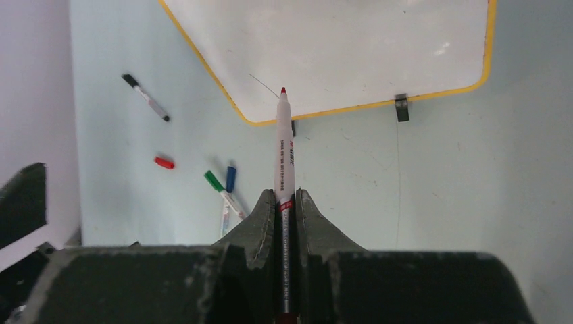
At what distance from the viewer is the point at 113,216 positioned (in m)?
0.607

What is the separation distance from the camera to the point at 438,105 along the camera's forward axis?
0.340 meters

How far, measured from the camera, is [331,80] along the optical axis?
334 mm

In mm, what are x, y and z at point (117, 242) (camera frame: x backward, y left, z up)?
(-607, 361, -167)

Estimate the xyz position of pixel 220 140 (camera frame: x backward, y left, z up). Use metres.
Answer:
(-0.476, 0.112, 0.037)

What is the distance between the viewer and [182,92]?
504mm

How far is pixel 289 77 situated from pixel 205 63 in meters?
0.104

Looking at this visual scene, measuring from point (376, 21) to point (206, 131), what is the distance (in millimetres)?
320

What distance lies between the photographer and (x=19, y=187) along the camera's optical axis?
0.200 meters

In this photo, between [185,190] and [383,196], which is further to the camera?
[185,190]

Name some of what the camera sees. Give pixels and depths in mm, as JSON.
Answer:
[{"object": "white marker", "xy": [284, 149], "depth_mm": 155}]

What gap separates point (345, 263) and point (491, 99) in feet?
1.204

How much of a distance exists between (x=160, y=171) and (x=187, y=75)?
0.183 meters

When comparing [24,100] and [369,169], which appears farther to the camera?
[24,100]

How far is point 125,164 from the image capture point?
58.0 centimetres

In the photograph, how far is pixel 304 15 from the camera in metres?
0.280

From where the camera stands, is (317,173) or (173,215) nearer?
(317,173)

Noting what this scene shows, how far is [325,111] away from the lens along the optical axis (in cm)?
37.4
